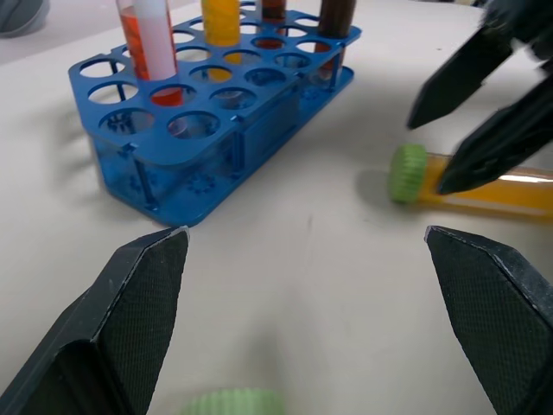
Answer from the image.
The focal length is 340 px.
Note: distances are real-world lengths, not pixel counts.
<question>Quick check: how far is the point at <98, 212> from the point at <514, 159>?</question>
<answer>222 millimetres</answer>
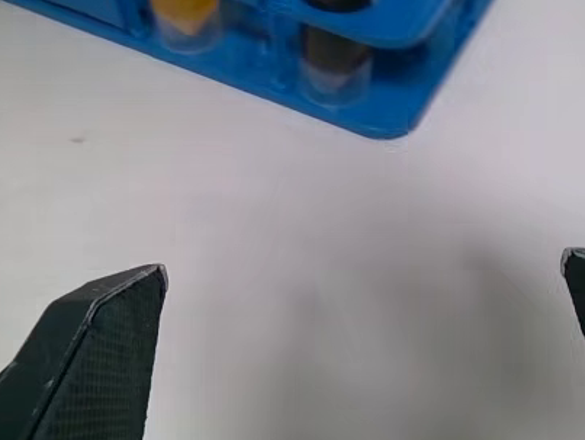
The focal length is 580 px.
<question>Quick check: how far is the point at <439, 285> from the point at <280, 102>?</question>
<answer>101 millimetres</answer>
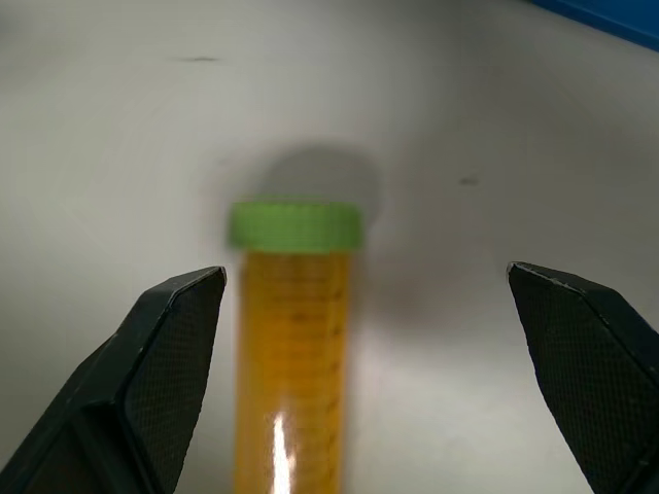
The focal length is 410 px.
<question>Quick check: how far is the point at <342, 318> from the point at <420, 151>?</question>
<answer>56 millimetres</answer>
